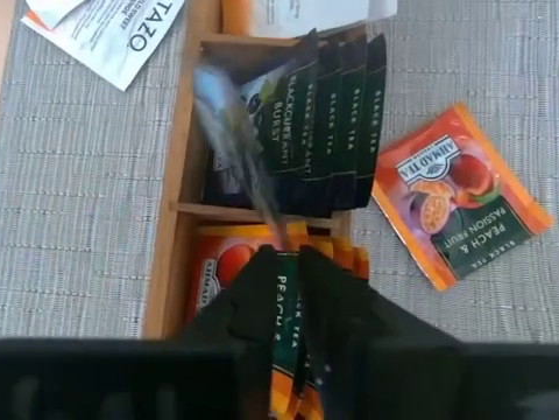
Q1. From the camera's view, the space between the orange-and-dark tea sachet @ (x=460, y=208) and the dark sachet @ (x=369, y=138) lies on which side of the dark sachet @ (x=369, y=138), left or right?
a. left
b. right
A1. b

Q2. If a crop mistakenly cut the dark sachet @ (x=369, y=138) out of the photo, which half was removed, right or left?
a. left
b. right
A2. b

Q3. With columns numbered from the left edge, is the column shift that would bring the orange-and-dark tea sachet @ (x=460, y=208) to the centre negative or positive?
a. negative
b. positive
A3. a

